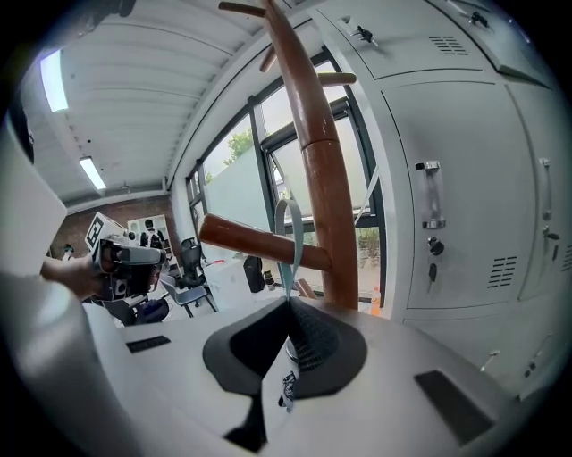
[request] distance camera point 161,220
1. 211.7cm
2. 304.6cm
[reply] 2
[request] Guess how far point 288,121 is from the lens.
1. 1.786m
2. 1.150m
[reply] 2
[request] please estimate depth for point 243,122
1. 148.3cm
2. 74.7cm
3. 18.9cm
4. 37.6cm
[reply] 1
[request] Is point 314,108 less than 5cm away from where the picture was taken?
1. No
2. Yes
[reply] 1
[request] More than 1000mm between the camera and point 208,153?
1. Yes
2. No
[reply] 1
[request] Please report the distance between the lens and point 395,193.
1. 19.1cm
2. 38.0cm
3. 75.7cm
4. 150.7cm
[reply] 1
